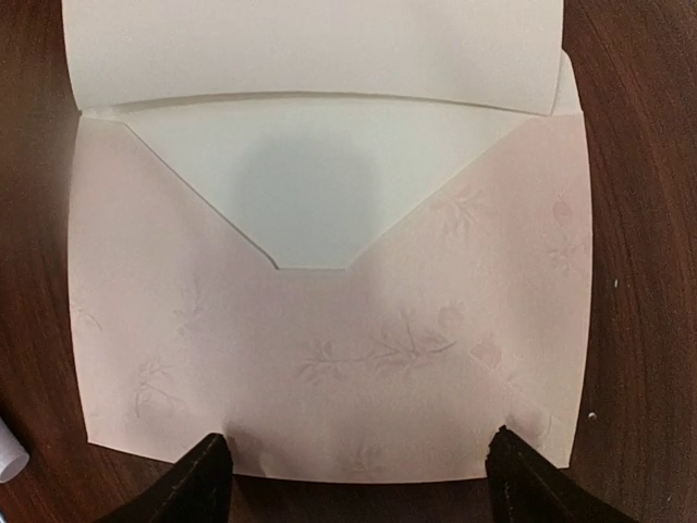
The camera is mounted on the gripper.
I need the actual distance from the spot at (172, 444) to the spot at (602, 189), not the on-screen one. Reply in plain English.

Approximately 0.151 m.

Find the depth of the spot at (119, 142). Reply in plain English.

About 0.095 m.

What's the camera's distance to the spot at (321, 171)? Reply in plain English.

Approximately 0.093 m.

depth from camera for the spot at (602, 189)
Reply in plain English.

0.092 m.

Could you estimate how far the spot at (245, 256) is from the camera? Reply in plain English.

I'd say 0.094 m.

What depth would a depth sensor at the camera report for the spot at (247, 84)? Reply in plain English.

The camera is 0.092 m from the spot at (247, 84).

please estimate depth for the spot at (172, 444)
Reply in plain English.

0.094 m.

